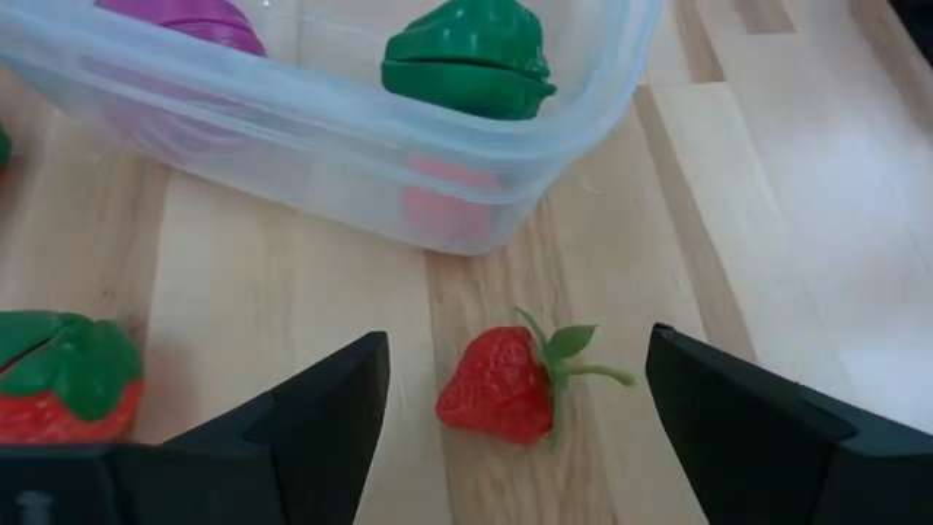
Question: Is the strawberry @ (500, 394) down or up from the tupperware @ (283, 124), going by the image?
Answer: down

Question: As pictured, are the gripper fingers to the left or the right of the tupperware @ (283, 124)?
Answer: right

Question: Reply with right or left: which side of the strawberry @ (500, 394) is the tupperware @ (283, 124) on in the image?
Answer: left

